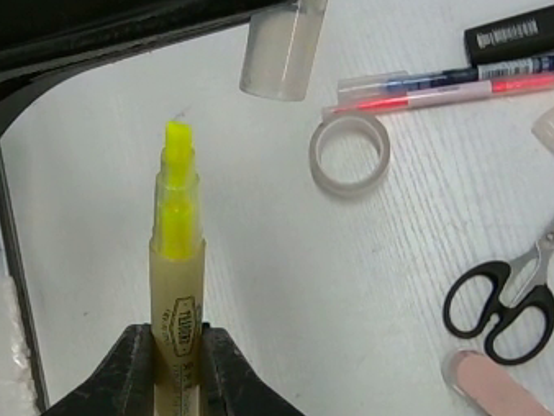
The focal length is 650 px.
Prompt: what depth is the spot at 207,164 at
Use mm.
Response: 442 mm from the camera.

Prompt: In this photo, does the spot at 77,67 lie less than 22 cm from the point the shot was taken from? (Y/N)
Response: Y

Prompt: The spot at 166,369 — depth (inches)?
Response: Maybe 5.3 in.

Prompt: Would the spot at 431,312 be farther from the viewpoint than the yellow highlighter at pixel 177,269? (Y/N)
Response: Y

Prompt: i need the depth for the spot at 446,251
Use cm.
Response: That's 40.8 cm.

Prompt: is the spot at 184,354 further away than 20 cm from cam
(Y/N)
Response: N

